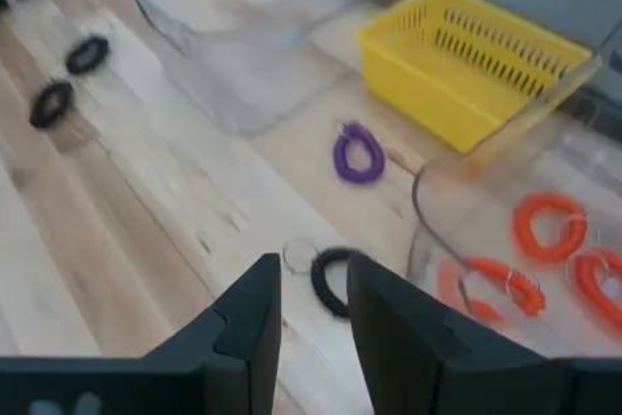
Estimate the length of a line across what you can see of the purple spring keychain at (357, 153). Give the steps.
Physical span ≈ 3.9 cm
Opposite edges: (333, 153), (382, 153)
Apparent span = 382 − 333 = 49 px
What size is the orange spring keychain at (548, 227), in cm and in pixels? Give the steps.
Physical span ≈ 4.7 cm
Opposite edges: (513, 227), (586, 227)
Apparent span = 586 − 513 = 73 px
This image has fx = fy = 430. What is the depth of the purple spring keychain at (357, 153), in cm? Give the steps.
Depth = focal length × physical span / apparent span = 430 × 3.9 / 49 = 34.2 cm
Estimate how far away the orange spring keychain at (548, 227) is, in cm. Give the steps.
Depth = focal length × physical span / apparent span = 430 × 4.7 / 73 = 27.7 cm
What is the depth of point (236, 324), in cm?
6.9
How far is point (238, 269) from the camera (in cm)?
29.9
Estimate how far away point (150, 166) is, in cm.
35.7
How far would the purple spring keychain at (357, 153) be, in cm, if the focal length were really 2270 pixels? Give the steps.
Depth = focal length × physical span / apparent span = 2270 × 3.9 / 49 = 180.7 cm
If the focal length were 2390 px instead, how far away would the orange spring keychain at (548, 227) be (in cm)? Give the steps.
Depth = focal length × physical span / apparent span = 2390 × 4.7 / 73 = 153.9 cm
